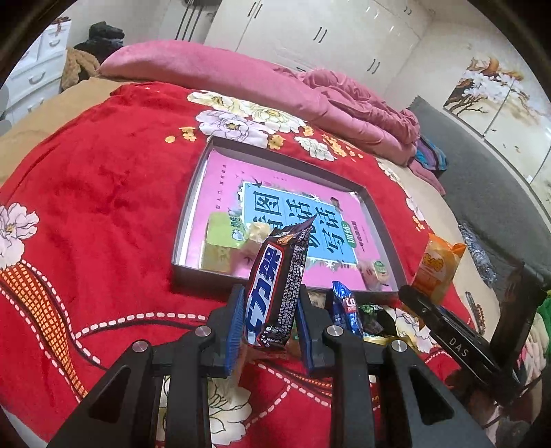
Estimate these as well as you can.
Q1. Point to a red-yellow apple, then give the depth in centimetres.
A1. No red-yellow apple visible

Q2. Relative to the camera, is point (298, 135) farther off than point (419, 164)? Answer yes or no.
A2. No

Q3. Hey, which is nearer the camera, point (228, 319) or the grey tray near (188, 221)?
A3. Point (228, 319)

